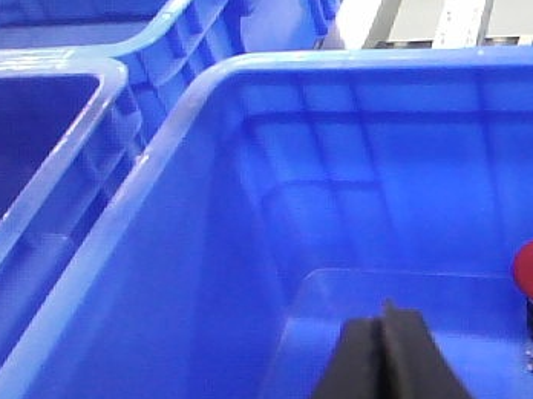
Is the blue box located at [11, 149] positioned to the left or right of the gripper in this frame? -> left
